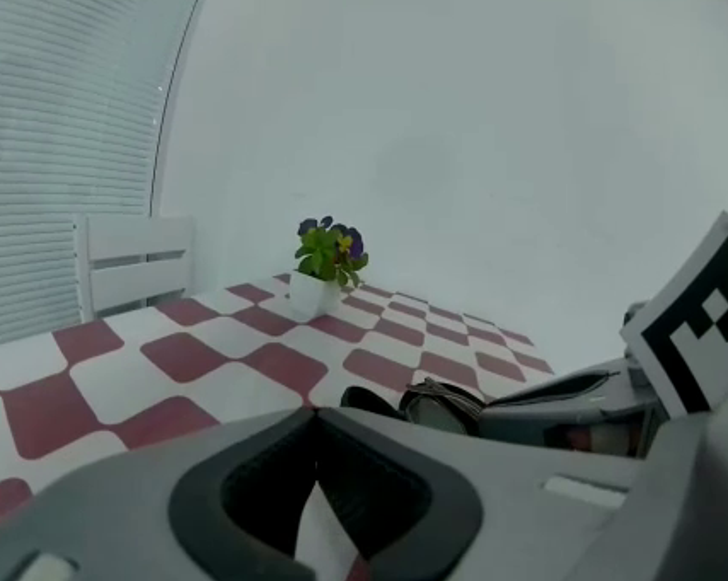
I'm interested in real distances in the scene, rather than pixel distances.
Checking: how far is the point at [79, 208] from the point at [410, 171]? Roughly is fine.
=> 826 mm
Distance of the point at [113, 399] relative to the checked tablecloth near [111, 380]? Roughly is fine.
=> Best guess: 25 mm.
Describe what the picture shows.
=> A gripper is held near a table with a red and white checked covering, on which stands a white pot of purple and yellow flowers, with a white chair and slatted blinds to the left.
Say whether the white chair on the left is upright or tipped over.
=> The white chair is upright.
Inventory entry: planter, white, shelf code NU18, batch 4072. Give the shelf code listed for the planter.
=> The shelf code for the planter is NU18.
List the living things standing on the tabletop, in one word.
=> Flowers
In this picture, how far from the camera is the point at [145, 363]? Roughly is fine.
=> Somewhere near 182 mm.
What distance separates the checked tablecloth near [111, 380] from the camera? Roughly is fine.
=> I'd say 146 mm.
